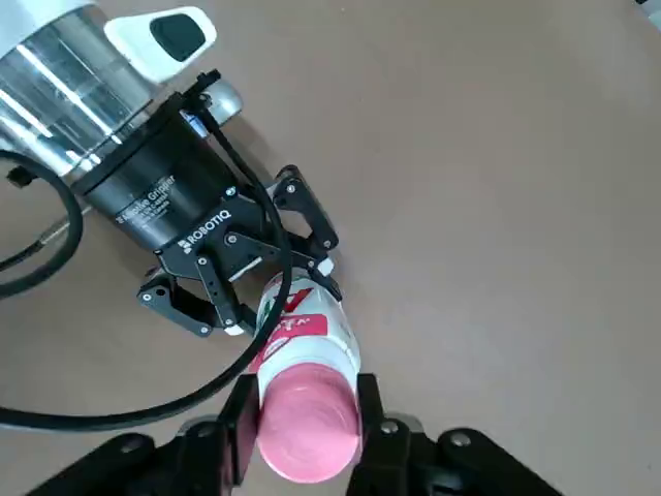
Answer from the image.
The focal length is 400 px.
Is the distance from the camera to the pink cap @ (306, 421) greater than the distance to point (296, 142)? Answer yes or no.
no
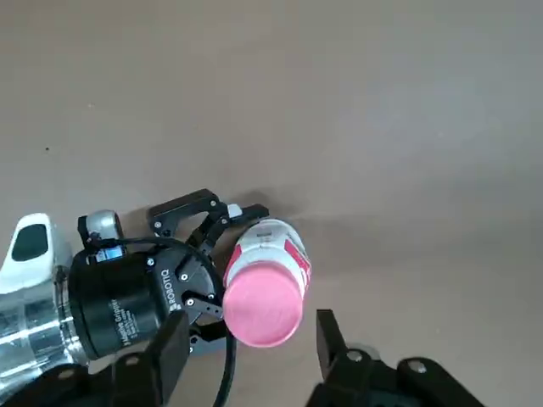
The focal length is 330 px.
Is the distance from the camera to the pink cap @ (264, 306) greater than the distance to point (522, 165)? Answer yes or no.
no
